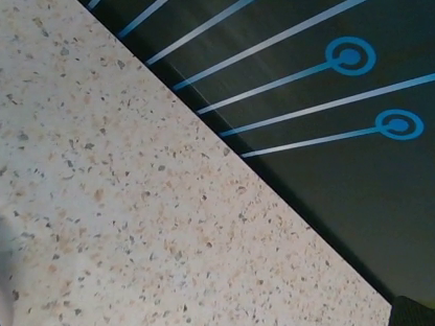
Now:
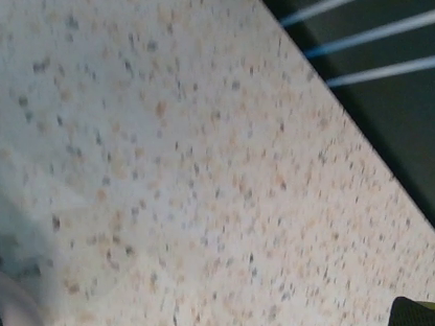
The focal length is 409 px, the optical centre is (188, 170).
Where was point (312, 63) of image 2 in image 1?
[226, 142]
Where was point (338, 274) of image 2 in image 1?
[264, 315]
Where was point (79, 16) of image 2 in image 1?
[28, 128]
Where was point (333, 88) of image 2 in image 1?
[246, 159]
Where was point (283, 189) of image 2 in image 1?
[209, 248]
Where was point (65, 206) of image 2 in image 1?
[20, 281]
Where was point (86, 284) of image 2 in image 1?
out of view
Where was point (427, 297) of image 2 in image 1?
out of view
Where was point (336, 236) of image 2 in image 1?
[260, 283]
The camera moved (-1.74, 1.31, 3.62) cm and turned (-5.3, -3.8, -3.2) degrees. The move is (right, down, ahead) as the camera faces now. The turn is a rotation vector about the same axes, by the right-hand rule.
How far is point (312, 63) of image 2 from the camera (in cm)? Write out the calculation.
Match in image 1: (226, 142)
Lens distortion: small
With the camera's turn undone = (226, 142) rotated by (5.3, 3.8, 3.2) degrees = (257, 106)
Shift in x = 257 - 312 = -55 px
Pixels from centre = 257 - 188 = 69 px
Depth = (focal length × move right - pixels from centre × move ahead) / shift = (409 × (-1.74) - 69 × 3.62) / (-55) = (-711.66 - 249.78) / (-55) = -961.44 / (-55) = 17.5 cm
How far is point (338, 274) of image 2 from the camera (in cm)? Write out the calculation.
Match in image 1: (264, 315)
Lens distortion: small
With the camera's turn undone = (264, 315) rotated by (5.3, 3.8, 3.2) degrees = (283, 280)
Shift in x = 283 - 338 = -55 px
Pixels from centre = 283 - 188 = 95 px
Depth = (focal length × move right - pixels from centre × move ahead) / shift = (409 × (-1.74) - 95 × 3.62) / (-55) = (-711.66 - 343.9) / (-55) = -1055.56 / (-55) = 19.2 cm
